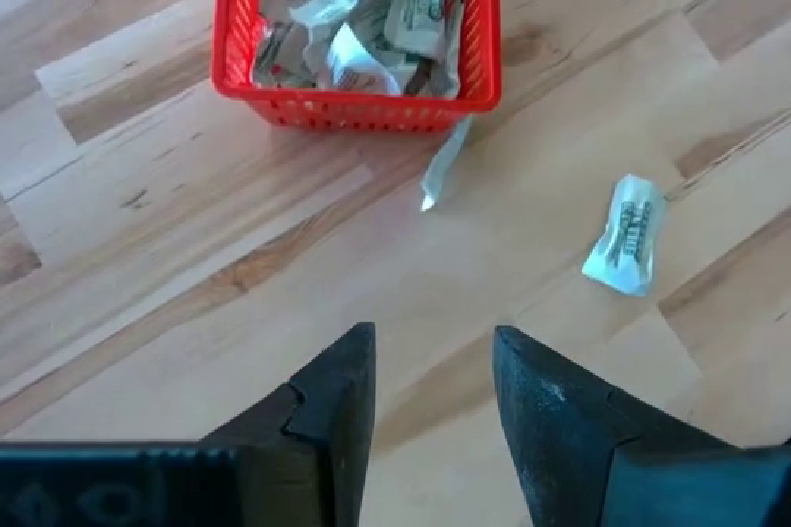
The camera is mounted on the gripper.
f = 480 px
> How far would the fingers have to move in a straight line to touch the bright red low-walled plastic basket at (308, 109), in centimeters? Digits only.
13.3
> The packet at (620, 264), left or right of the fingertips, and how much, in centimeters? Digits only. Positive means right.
+10.3
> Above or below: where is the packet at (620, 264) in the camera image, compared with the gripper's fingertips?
above
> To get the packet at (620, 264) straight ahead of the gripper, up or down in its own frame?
down
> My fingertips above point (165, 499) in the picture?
yep
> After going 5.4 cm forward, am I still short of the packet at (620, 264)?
yep
